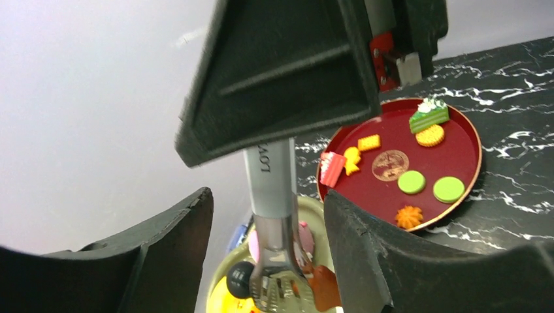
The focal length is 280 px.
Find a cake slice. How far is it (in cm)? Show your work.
Position in the image: (428, 117)
Edge pixels: (422, 102), (432, 125)
Size in the image = sqrt((432 - 422)**2 + (125 - 102)**2) = 25 px
Physical size ~ 4.8 cm
Distance = focal length * physical size / size in the image = 280 * 4.8 / 25 = 53.8 cm
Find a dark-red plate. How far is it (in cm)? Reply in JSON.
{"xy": [457, 144], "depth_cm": 49.4}
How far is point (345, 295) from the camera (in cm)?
10.1
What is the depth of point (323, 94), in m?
0.099
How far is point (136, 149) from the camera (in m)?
0.569
